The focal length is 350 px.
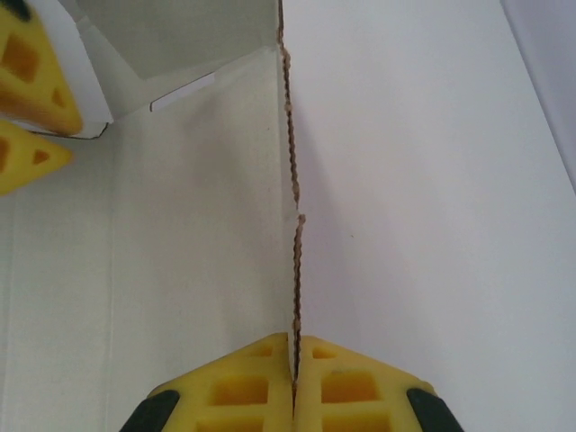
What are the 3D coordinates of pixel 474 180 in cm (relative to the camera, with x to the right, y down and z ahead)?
(16.5, -3.1, 31.2)

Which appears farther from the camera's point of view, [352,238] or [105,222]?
[352,238]

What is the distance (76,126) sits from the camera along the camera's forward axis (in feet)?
0.391

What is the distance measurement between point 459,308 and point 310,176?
6.20 inches

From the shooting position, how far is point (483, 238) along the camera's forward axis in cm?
30.1

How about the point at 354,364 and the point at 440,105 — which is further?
the point at 440,105

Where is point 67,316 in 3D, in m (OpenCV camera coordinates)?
(-0.100, 0.045, 0.156)

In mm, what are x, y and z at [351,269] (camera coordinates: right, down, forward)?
(41, 36, 235)

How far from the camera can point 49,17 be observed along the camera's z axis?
4.12 inches

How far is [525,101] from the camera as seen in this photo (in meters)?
0.378

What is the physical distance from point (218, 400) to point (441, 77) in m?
0.338

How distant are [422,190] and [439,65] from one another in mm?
132

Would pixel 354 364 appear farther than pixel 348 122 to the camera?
No

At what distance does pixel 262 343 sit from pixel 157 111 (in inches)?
6.03

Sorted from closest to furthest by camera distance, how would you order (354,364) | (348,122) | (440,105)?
(354,364) → (348,122) → (440,105)

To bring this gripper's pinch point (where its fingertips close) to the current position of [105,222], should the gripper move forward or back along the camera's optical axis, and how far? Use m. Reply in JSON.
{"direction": "forward", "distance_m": 0.076}

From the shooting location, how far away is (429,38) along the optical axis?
32.7 centimetres

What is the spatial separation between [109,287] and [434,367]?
0.219 metres

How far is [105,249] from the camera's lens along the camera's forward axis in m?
0.168

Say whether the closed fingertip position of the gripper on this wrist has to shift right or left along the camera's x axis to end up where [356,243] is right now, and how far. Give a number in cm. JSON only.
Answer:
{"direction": "right", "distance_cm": 4.5}

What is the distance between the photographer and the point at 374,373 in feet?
0.231

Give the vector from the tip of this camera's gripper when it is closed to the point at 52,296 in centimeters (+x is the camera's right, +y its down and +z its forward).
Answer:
(-10.6, 0.0, 6.1)

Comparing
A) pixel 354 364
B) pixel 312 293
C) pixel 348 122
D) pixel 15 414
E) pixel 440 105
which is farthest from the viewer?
pixel 440 105

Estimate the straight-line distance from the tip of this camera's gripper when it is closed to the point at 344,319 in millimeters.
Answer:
140

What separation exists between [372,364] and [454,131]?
0.293 meters

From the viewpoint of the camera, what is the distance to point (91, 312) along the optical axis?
0.529 ft

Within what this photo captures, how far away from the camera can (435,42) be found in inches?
12.94
